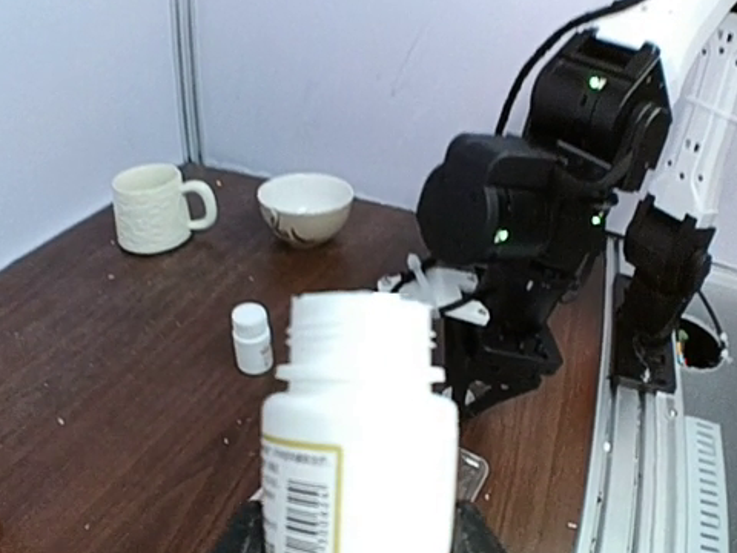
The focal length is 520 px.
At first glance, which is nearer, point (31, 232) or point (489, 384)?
point (489, 384)

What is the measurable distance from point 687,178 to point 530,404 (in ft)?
0.806

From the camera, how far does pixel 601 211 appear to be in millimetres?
290

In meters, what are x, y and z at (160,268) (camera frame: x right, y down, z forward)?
(-0.249, -0.009, 0.586)

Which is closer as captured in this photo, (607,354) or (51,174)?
(607,354)

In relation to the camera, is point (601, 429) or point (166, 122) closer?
point (601, 429)

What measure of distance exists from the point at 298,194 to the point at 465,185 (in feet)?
1.394

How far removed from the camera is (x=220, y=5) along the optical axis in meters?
0.757

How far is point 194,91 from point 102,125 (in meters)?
0.205

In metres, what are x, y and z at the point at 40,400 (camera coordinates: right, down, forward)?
(-0.297, 0.115, 0.397)

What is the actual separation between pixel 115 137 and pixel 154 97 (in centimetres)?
10.7

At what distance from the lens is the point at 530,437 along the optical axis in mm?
402

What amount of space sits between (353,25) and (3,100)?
0.503 meters

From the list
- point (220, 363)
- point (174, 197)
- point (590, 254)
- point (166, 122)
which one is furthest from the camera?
point (166, 122)

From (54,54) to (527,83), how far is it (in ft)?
2.142

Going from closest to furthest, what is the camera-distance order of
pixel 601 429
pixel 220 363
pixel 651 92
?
1. pixel 651 92
2. pixel 601 429
3. pixel 220 363

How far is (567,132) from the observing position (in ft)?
0.926

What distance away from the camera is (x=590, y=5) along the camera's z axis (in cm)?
55.4

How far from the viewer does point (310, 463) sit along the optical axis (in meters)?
0.072

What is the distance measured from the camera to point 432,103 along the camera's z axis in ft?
2.323

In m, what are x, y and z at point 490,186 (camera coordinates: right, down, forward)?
(0.061, -0.044, 0.250)

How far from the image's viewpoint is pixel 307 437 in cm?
7.3

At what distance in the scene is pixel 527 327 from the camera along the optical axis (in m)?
0.340
